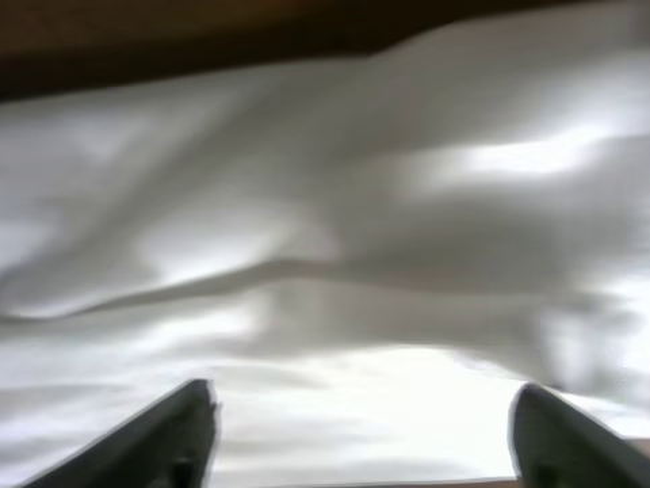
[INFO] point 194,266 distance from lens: 0.13 metres
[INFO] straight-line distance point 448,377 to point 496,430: 0.04 metres
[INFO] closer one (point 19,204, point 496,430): point 19,204
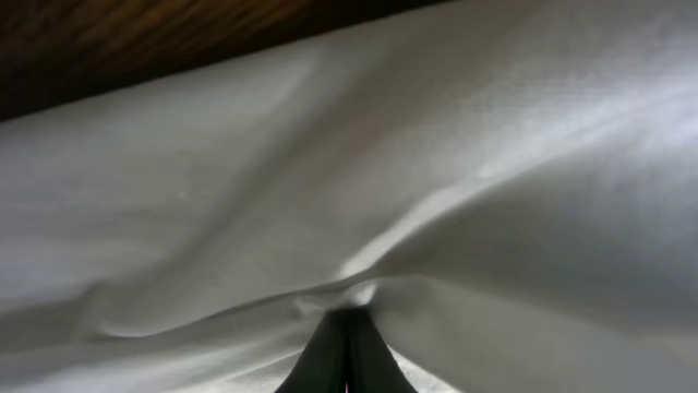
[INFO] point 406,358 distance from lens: 0.11 metres
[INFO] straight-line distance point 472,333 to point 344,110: 0.07 metres
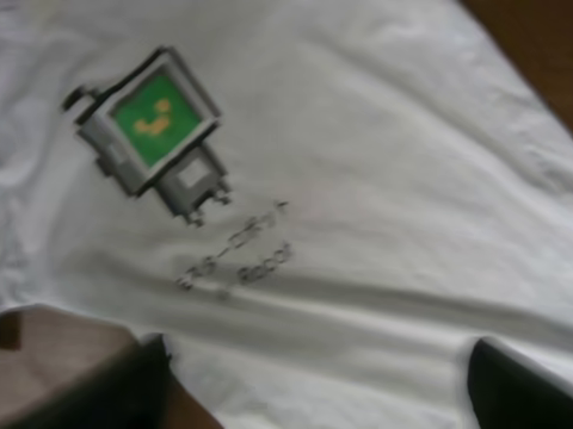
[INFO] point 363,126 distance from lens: 0.29 metres
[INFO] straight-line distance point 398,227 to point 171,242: 0.19 metres
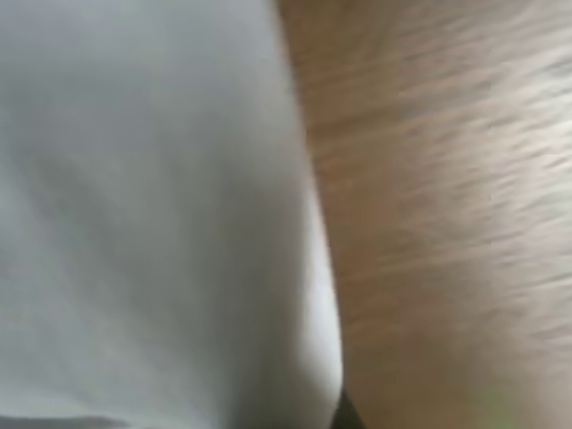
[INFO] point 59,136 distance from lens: 0.07 metres
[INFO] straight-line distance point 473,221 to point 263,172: 0.04 metres
